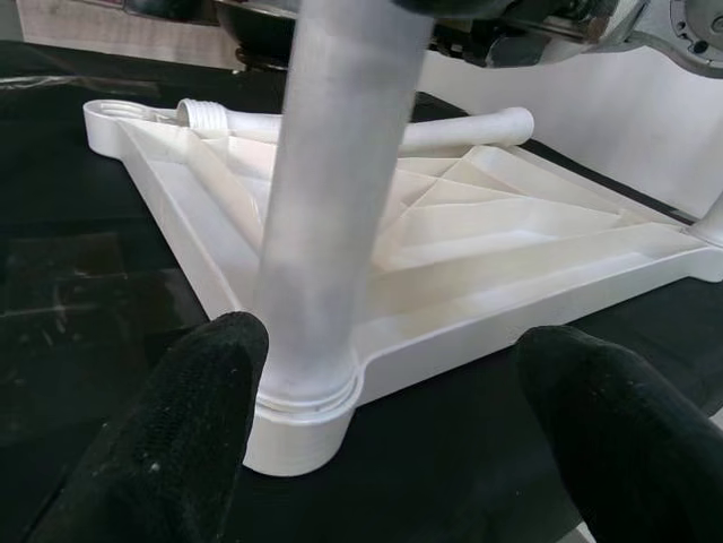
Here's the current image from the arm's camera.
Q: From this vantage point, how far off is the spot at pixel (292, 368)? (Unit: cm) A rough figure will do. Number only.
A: 15
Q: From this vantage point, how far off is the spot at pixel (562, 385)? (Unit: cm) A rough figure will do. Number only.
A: 8
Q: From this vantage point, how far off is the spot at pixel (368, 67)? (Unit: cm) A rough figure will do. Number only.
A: 11
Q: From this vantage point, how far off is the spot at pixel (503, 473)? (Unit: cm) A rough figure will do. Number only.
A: 19
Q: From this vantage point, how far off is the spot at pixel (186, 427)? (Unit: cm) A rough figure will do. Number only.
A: 6
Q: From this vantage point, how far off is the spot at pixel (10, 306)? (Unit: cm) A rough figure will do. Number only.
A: 20
